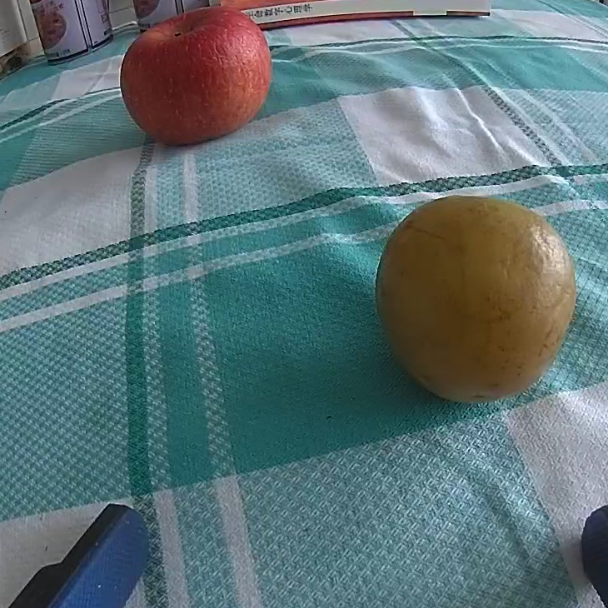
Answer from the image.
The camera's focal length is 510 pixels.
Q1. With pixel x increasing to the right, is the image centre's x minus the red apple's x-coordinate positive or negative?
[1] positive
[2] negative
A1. [1]

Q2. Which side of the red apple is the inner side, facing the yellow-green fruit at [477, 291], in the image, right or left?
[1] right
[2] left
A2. [1]

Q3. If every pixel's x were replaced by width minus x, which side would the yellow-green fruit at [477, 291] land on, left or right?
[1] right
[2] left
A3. [2]

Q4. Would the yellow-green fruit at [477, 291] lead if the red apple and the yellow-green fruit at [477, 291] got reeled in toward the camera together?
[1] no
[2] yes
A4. [2]

